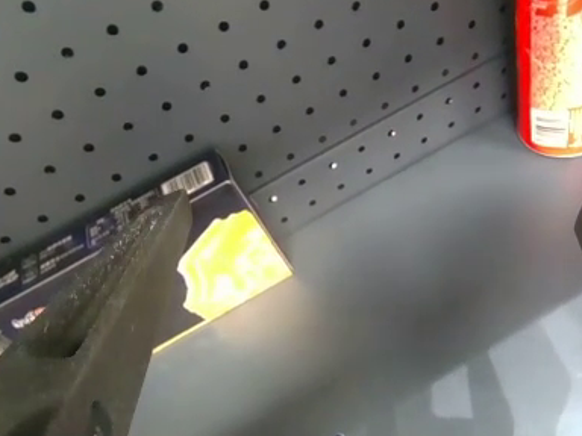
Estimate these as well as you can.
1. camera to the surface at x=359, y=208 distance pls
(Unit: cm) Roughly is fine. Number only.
39
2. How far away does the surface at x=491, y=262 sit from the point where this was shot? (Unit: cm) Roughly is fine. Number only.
32
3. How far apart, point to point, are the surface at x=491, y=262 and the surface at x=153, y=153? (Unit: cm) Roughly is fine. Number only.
23
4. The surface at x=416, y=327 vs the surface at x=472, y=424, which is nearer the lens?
surface at x=472, y=424
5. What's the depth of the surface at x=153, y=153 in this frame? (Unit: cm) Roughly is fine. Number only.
32
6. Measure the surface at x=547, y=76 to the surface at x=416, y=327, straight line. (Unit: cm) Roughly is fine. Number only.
18
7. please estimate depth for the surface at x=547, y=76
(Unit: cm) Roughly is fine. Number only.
30
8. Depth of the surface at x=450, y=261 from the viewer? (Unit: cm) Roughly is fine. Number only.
33
